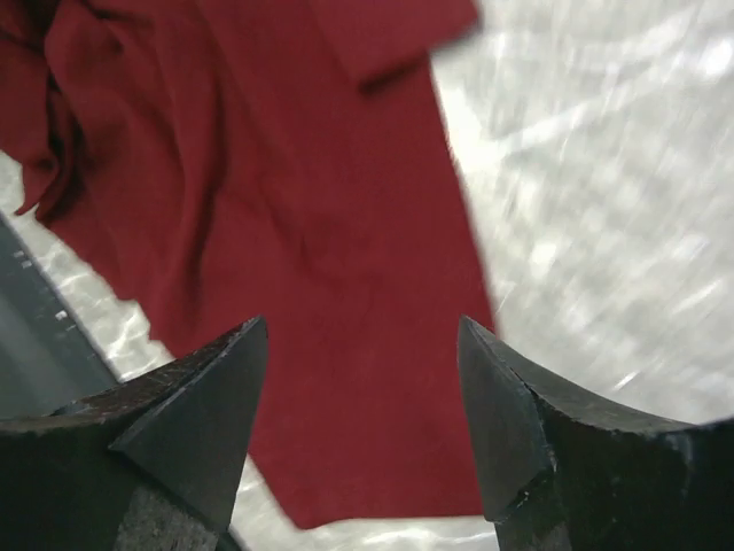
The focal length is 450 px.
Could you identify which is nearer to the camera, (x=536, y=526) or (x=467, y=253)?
(x=536, y=526)

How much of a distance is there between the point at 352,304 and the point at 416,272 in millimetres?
47

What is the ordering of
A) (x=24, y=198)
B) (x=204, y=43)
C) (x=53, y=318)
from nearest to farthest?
(x=204, y=43) → (x=24, y=198) → (x=53, y=318)

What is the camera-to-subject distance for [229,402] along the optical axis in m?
0.112

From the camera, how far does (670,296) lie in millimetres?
256

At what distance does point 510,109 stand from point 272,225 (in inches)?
6.60

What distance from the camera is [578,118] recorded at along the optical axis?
0.263 meters

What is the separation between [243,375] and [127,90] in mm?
282

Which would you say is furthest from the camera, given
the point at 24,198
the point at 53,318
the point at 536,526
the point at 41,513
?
the point at 53,318

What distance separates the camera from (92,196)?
1.084 feet

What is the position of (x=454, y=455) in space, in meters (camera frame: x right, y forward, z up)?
(0.050, 0.286, -0.116)

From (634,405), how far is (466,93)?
0.212 meters

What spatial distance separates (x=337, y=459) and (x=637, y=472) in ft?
0.919

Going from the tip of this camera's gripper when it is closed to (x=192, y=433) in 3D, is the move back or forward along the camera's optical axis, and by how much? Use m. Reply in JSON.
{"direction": "back", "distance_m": 0.059}

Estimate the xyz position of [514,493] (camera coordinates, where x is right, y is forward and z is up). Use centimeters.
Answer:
(2.7, 8.6, -4.2)

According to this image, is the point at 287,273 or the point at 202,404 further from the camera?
the point at 287,273

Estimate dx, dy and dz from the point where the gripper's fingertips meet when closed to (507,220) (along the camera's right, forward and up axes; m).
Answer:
(0.085, 0.125, 0.050)

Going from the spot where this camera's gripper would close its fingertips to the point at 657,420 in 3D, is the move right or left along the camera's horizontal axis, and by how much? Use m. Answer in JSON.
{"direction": "right", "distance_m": 0.050}

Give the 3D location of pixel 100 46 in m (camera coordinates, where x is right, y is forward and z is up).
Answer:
(-0.195, 0.315, 0.160)

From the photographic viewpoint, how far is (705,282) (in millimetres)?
251

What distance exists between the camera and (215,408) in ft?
0.333

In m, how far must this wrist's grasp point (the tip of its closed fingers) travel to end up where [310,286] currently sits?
0.154

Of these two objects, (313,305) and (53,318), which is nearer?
(313,305)

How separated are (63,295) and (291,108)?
239mm

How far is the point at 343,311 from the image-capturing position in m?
0.296

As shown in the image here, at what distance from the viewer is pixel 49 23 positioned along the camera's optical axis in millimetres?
322

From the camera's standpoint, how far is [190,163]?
300 mm
